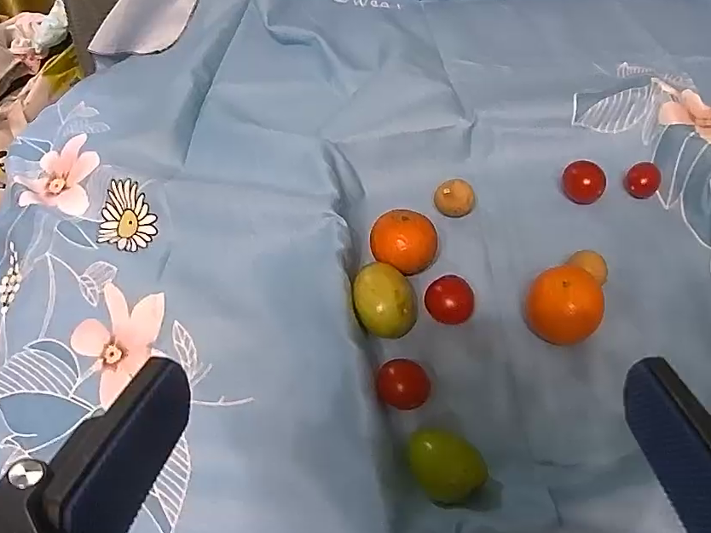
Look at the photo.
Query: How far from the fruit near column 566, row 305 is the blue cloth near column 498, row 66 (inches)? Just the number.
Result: 10.7
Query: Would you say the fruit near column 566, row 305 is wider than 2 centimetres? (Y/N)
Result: Y.
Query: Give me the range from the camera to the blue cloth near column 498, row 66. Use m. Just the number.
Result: 0.468
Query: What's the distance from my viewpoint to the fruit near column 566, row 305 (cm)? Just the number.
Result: 27.0
